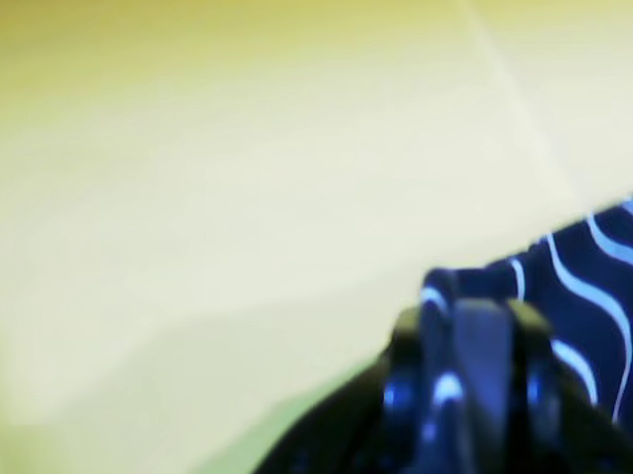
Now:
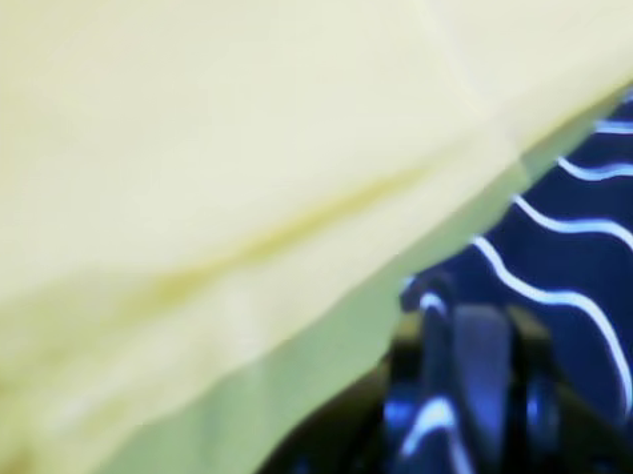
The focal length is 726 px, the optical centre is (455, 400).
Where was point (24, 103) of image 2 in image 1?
[236, 391]
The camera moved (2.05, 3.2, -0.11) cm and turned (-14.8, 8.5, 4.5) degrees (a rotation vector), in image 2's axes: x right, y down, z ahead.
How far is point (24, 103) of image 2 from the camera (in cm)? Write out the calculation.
Match in image 1: (236, 391)
Lens distortion: small
Corrected for the turn = (236, 391) rotated by (14.8, -8.5, -4.5) degrees = (93, 216)
Disparity in y = 216 - 103 = 113 px
Pixels from centre = 216 - 400 = -184 px
Depth = (focal length * move down - pixels from centre * move ahead) / disparity = (726 * 3.2 - (-184) * (-0.11)) / 113 = (2323.2 - 20.24) / 113 = 2302.96 / 113 = 20.4 cm
